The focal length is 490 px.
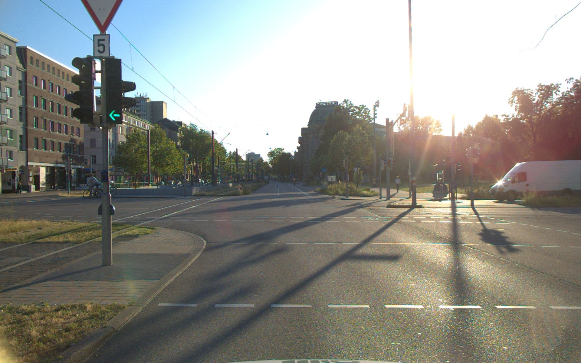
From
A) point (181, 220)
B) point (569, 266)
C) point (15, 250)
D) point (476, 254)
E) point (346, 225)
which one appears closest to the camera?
point (569, 266)

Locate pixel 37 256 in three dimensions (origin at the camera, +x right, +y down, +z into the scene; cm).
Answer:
(-536, 154, 1015)

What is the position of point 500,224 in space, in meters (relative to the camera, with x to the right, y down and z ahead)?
(7.25, 1.55, 17.26)

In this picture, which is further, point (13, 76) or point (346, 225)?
point (13, 76)

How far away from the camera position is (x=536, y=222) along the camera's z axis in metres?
18.2

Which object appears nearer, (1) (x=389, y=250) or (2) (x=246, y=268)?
(2) (x=246, y=268)

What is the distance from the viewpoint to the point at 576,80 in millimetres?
59646

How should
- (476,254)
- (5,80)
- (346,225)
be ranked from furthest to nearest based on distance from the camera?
(5,80) > (346,225) > (476,254)

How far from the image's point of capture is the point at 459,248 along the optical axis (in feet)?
36.6

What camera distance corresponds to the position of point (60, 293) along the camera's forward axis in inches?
258

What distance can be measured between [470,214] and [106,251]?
16.2m

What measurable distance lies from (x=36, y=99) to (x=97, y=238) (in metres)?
73.5

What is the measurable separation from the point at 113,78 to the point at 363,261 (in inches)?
216

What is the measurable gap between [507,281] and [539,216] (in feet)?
49.5

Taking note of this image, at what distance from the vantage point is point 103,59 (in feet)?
27.8

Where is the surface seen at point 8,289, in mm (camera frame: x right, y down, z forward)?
(-4010, 1479, 6842)

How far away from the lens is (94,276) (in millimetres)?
7642

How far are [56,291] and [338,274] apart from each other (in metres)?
4.16

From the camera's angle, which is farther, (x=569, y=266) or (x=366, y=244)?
(x=366, y=244)

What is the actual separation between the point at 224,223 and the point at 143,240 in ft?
17.1

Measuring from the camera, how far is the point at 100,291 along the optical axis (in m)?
6.66

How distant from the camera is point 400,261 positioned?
30.6 ft

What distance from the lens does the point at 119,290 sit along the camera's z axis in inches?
263
